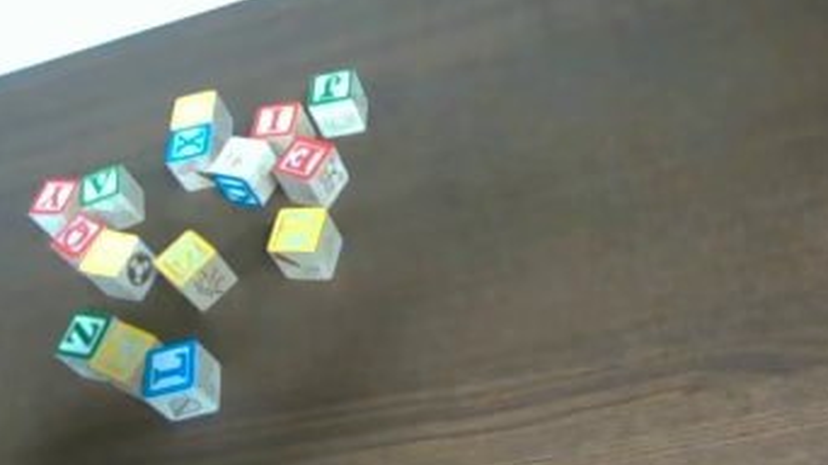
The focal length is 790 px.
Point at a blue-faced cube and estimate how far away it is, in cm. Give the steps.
Pixel: (182, 386)
Endpoints: (181, 342), (181, 420)
Size in pixels = 420 − 342 = 78 px
Actual size ≈ 4.3 cm
Depth = focal length × actual size ÷ size in pixels = 790 × 4.3 ÷ 78 = 43.6 cm
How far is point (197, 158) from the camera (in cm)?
51.6
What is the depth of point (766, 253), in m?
0.402
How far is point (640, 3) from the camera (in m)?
0.532
